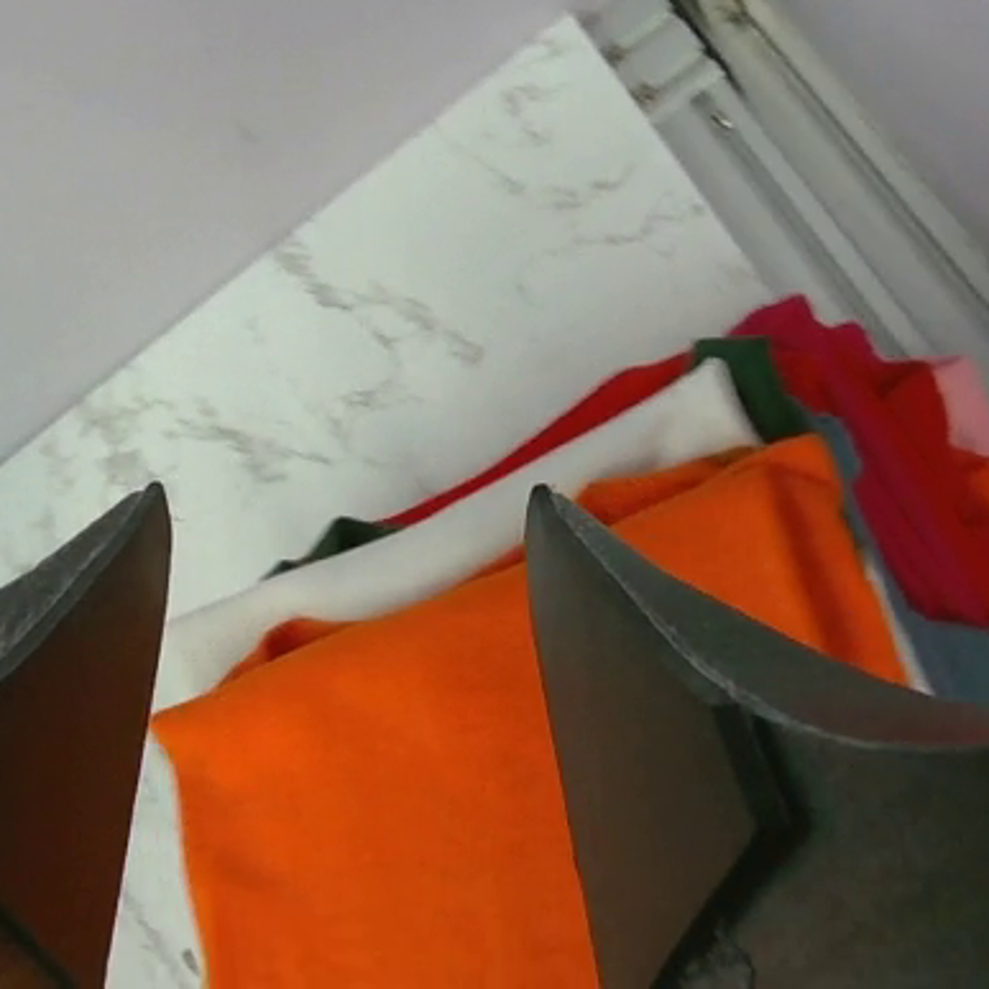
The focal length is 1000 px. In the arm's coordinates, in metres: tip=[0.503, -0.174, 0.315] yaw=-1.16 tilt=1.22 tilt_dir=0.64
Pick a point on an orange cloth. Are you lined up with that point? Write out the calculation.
Orange cloth: at (371, 796)
Spot straight below the gripper: (743, 616)
Gap right in the picture ~ -0.076 m
Gap up in the picture ~ -0.055 m
Picture right, in the arm's axes = (cos(yaw), sin(yaw)) = (cos(-1.16), sin(-1.16)) = (0.399, -0.917)
Picture up, in the arm's axes = (-sin(yaw), cos(yaw)) = (0.917, 0.399)
Move = gap right * picture right + gap up * picture up = -0.076 * (0.399, -0.917) + (-0.055) * (0.917, 0.399) = (-0.081, 0.048) m
New position = tip + move = (0.503, -0.174) + (-0.081, 0.048) = (0.422, -0.126) m
Distance to move = sqrt((-0.081)**2 + 0.048**2) = 0.094 m
Lined up (within 0.02 m)? 0.094 >= 0.02, so no
